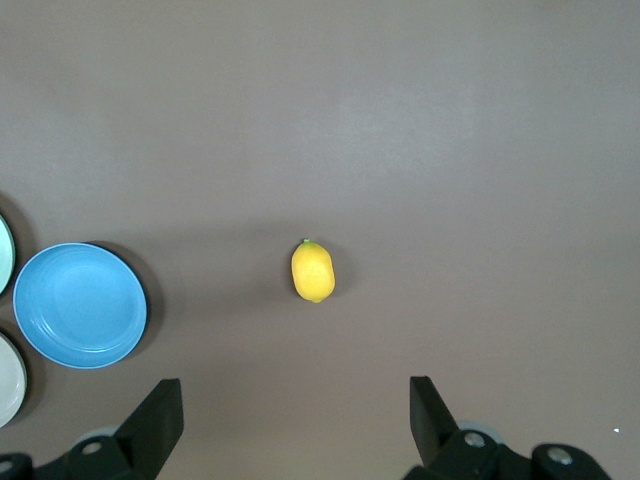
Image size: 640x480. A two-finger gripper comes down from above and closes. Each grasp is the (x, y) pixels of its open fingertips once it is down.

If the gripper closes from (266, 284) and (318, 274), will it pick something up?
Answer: No

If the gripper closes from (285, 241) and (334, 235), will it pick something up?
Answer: No

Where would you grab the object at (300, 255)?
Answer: [[287, 275], [339, 264]]

